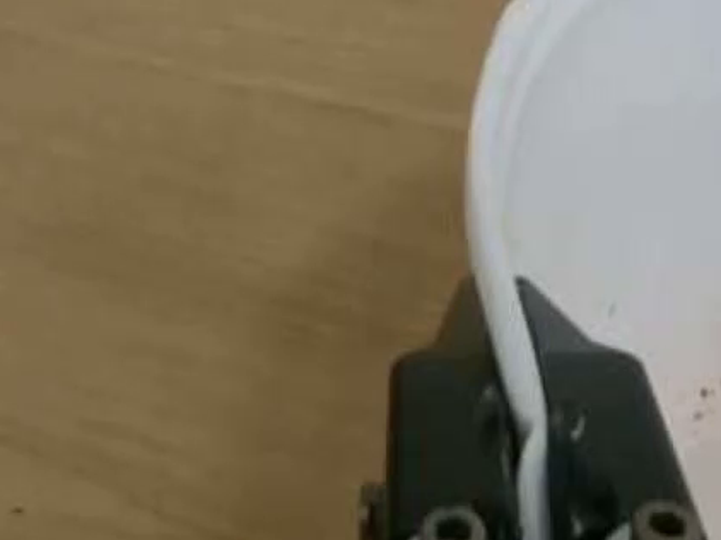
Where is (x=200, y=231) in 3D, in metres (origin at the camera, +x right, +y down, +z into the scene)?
(-0.047, -0.008, 0.250)

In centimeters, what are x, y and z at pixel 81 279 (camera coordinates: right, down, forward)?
(-7.9, 0.2, 24.2)

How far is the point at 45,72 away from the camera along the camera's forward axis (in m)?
0.293

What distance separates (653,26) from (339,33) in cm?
14.0

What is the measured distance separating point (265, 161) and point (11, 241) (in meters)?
0.076

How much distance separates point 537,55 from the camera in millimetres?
165

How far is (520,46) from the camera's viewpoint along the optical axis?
6.34 inches

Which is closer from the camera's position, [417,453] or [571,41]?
[417,453]

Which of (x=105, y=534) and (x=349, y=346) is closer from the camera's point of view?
(x=105, y=534)

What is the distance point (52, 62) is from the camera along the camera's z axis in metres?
0.295

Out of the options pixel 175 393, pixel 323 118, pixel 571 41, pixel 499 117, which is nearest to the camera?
pixel 499 117

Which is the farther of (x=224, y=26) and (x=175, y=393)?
(x=224, y=26)

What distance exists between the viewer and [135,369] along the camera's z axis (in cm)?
22.5

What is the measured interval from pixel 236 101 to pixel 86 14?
0.070 metres

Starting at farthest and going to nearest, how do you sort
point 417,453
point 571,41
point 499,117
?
point 571,41
point 499,117
point 417,453

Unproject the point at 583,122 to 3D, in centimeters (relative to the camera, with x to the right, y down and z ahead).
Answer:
(4.8, -2.4, 17.8)

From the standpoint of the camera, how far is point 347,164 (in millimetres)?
263

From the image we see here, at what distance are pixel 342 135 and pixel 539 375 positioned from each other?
16.3cm

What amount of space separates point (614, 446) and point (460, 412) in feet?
0.070

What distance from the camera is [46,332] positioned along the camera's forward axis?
23.3cm

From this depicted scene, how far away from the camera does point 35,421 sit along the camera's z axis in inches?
8.55

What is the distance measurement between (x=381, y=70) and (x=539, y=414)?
0.187m

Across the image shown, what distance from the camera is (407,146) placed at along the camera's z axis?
26.7 cm
